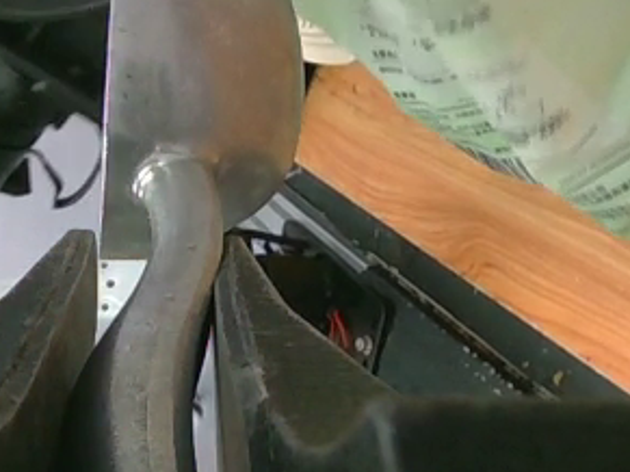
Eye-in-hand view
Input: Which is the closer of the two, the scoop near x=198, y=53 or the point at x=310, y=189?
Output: The scoop near x=198, y=53.
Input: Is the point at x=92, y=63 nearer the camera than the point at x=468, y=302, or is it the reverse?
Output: The point at x=92, y=63.
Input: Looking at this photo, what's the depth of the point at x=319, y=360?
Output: Approximately 92 millimeters.
